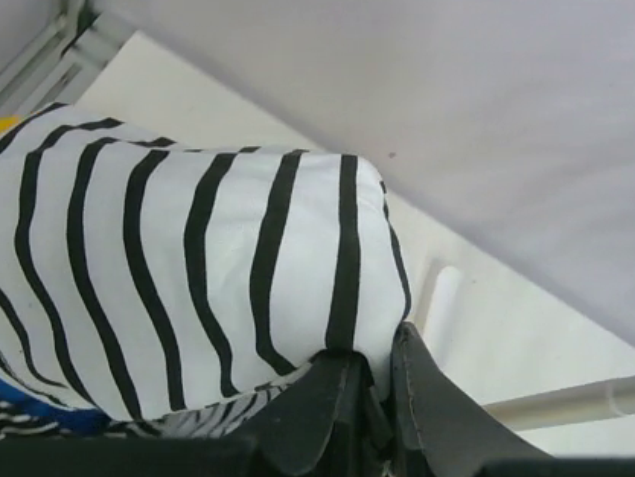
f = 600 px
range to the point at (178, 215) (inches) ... 5.4
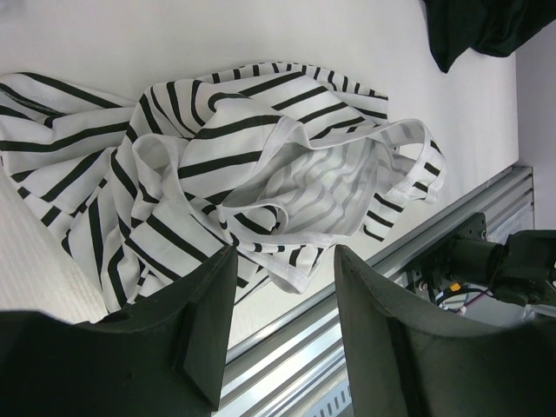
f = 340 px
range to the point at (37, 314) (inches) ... 1.4
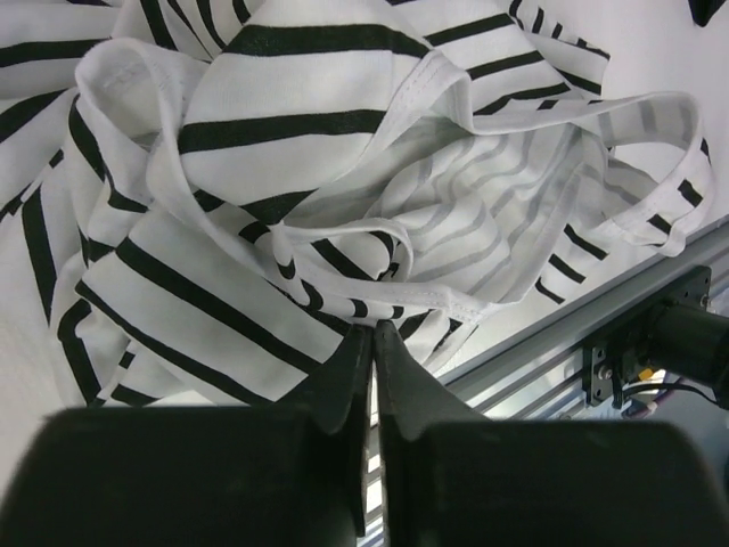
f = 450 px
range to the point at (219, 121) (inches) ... 4.0
